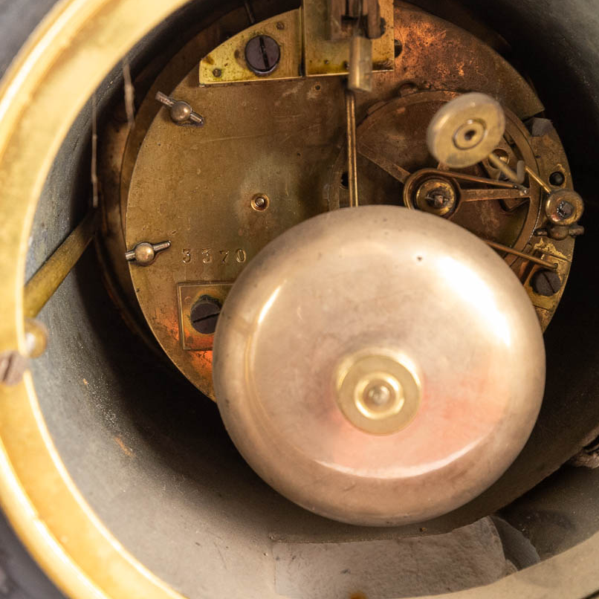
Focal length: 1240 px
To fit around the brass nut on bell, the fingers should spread 15mm.
